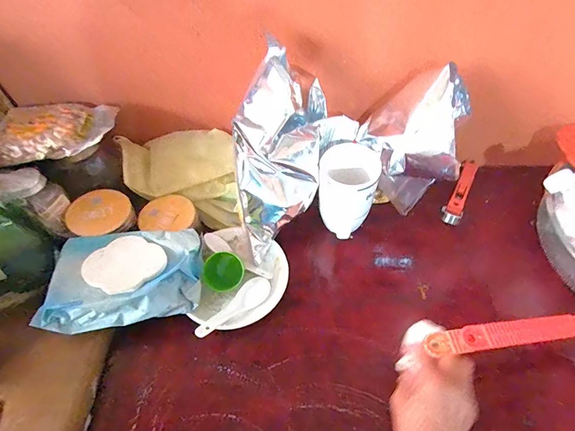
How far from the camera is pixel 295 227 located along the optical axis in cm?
56.3

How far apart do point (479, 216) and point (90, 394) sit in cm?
62.8

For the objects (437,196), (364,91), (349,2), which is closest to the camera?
(349,2)

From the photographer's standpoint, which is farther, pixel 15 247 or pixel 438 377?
pixel 15 247

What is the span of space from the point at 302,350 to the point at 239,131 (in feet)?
0.968

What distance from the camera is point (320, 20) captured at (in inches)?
17.01

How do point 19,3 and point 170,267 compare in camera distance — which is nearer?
point 170,267

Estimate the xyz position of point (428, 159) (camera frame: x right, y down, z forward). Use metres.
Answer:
(0.193, -0.077, 0.455)

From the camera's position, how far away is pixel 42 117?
484mm

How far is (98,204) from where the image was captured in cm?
49.5

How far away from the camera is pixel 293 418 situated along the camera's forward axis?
1.306 ft

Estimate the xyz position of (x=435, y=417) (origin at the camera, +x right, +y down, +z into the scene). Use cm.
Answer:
(15.0, 20.5, 33.8)

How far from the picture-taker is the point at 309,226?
0.576 meters

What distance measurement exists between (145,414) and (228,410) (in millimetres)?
95

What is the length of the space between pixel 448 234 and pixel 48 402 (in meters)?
0.595

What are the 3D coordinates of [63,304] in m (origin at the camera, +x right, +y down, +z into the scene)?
(-0.256, 0.103, 0.405)

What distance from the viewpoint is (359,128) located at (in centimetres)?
52.1

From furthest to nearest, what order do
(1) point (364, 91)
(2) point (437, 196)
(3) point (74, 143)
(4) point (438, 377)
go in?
(2) point (437, 196)
(1) point (364, 91)
(3) point (74, 143)
(4) point (438, 377)

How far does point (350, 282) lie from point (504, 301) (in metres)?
0.227

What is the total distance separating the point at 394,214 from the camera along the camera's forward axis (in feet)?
1.875

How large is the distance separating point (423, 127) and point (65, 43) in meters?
0.779

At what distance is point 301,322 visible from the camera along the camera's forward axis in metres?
0.458

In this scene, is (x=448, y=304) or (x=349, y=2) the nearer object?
(x=349, y=2)
